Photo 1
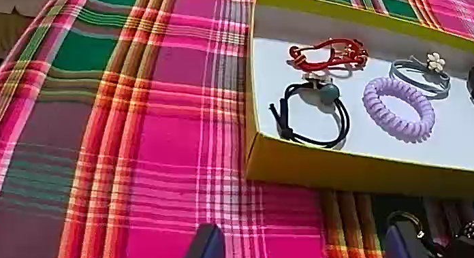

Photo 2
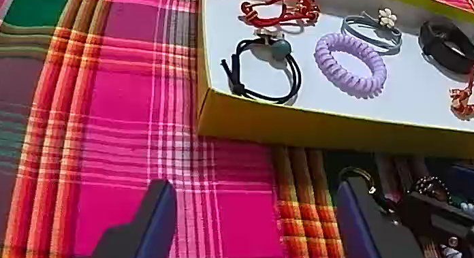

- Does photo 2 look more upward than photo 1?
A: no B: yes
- A
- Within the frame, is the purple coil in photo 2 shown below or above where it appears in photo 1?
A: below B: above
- B
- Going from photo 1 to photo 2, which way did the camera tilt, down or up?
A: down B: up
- A
